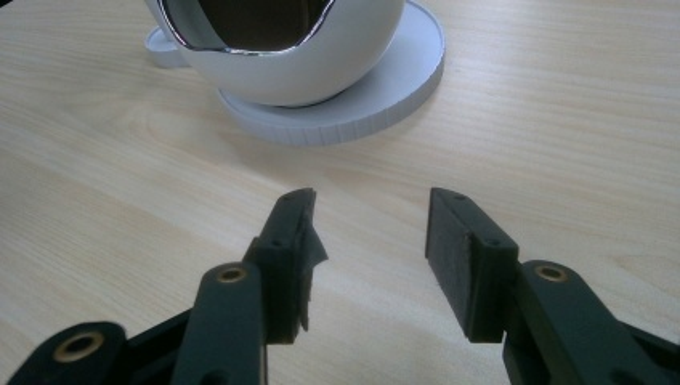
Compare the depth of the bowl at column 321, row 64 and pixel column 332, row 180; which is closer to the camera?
the bowl at column 321, row 64

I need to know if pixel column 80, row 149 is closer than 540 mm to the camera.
yes

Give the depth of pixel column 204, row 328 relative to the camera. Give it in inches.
2.2 in

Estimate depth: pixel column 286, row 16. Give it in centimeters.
15.6 cm

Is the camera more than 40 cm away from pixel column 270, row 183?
no

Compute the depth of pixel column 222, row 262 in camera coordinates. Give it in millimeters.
181 mm

